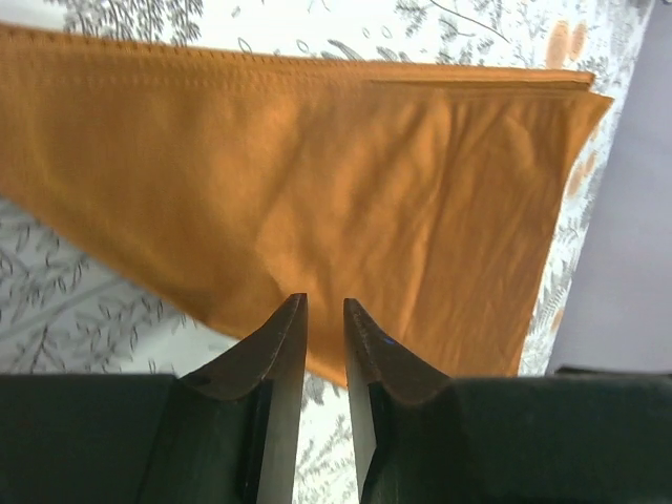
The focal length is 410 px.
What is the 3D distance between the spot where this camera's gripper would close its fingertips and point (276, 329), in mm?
43

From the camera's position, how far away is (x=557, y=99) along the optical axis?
12.61 inches

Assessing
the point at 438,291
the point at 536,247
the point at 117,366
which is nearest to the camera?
the point at 117,366

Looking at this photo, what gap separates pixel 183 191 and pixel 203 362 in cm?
7.0

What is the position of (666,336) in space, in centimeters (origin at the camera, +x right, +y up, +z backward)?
(45.8, -10.9, -55.0)

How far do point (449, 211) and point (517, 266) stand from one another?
0.162 meters

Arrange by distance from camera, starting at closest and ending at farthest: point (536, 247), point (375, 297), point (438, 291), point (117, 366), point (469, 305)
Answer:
point (117, 366) < point (375, 297) < point (438, 291) < point (469, 305) < point (536, 247)

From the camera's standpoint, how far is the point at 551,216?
408mm

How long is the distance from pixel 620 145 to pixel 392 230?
470 mm

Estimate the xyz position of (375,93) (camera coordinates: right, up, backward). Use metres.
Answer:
(0.021, 0.071, -0.179)

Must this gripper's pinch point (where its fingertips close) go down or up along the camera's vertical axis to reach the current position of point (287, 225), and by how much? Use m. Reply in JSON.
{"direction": "up", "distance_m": 0.030}

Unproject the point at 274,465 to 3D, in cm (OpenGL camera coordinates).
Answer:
(-0.9, -3.4, -6.5)

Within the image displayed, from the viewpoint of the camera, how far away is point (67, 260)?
11.6cm

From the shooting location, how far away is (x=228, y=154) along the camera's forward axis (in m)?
0.139

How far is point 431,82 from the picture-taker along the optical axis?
204 millimetres

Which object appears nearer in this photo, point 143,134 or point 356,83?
point 143,134

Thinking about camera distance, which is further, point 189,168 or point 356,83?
point 356,83

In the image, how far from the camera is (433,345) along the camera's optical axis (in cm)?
30.8

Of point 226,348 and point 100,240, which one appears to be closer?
point 100,240

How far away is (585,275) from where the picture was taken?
0.595 meters

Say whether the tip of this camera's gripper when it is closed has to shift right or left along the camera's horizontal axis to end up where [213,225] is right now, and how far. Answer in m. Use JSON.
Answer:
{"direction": "left", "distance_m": 0.038}

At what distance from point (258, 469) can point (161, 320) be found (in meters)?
0.095

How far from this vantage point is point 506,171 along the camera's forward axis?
0.300 m

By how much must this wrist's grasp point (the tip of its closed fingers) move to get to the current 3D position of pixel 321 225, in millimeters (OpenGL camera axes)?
(-1, 31, -33)

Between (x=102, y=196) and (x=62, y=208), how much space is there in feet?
0.033

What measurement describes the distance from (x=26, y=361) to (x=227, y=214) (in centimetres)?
7.4

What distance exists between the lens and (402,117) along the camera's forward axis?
0.647 ft
